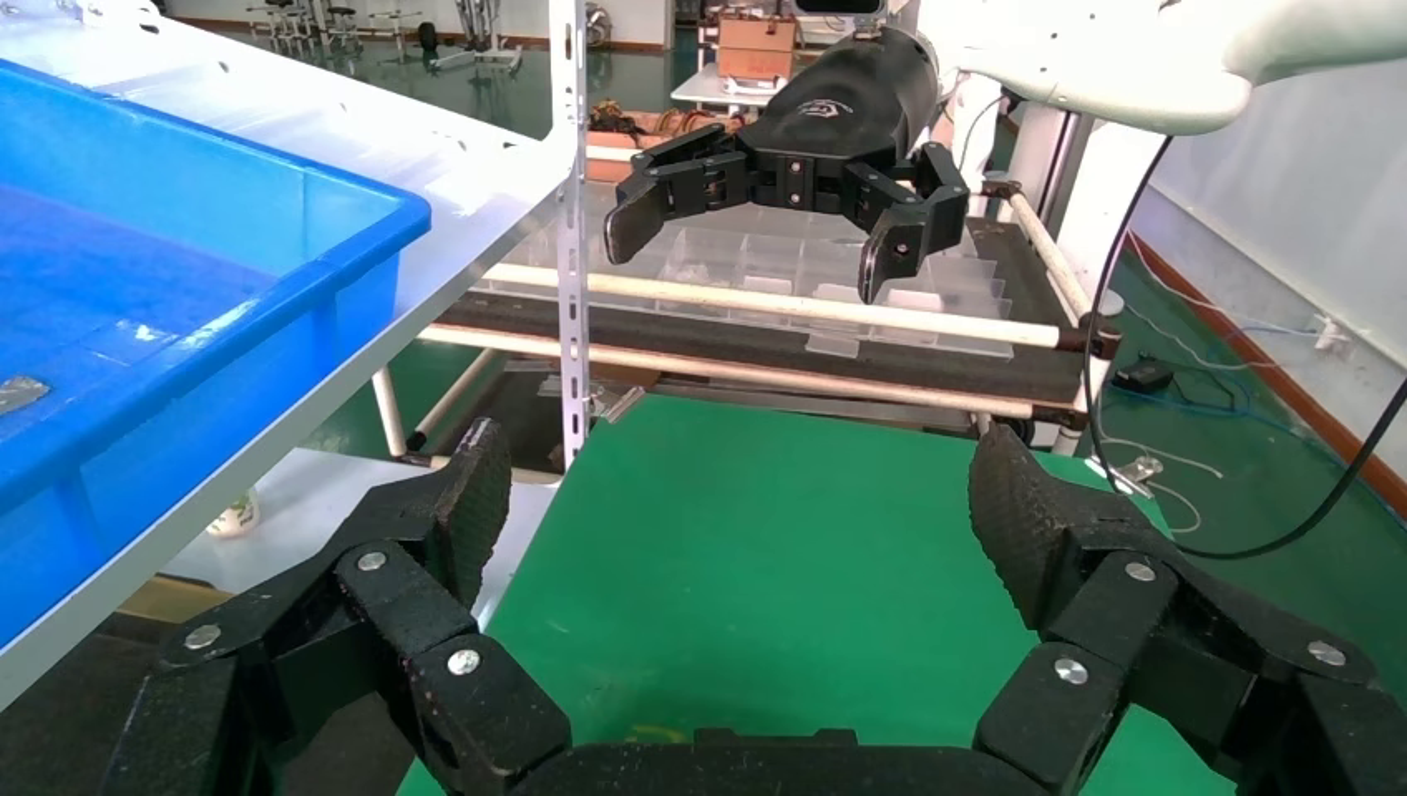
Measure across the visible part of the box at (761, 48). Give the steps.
Actual span ≈ 30.6 cm
Endpoints: (719, 48), (793, 48)
Apparent span = 793 - 719 = 74 px
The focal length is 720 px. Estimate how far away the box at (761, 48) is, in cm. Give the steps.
Depth = focal length * actual span / apparent span = 720 * 30.6 / 74 = 297.7 cm
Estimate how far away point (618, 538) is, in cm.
66.6
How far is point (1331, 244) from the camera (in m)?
2.433
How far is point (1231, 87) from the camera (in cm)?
48.6
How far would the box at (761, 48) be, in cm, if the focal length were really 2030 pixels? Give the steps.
Depth = focal length * actual span / apparent span = 2030 * 30.6 / 74 = 839.4 cm
